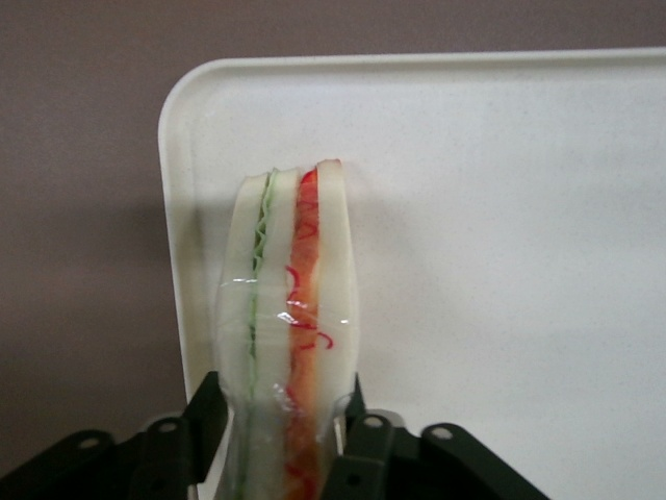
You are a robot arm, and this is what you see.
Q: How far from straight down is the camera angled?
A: 11 degrees
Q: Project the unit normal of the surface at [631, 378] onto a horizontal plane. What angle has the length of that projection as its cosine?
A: 90 degrees
